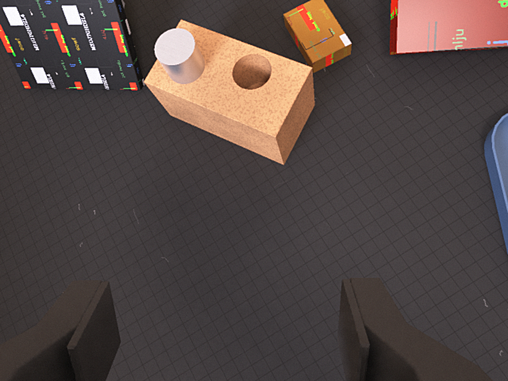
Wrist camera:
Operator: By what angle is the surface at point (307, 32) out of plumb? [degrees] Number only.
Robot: 90
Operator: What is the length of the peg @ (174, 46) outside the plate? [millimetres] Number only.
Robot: 28
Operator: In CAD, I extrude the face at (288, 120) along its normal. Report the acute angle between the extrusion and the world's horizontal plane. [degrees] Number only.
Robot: 1
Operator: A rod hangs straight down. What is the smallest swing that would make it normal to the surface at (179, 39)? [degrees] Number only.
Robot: 0
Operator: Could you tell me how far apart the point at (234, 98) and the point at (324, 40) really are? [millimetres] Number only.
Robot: 113
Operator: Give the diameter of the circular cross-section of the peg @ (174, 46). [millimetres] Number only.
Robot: 32
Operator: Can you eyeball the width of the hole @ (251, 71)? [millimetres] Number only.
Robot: 32
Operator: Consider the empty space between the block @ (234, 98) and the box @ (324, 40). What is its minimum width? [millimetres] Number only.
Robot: 28
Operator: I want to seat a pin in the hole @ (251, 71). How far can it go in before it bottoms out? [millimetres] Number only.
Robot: 46
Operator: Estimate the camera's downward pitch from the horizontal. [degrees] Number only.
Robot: 72
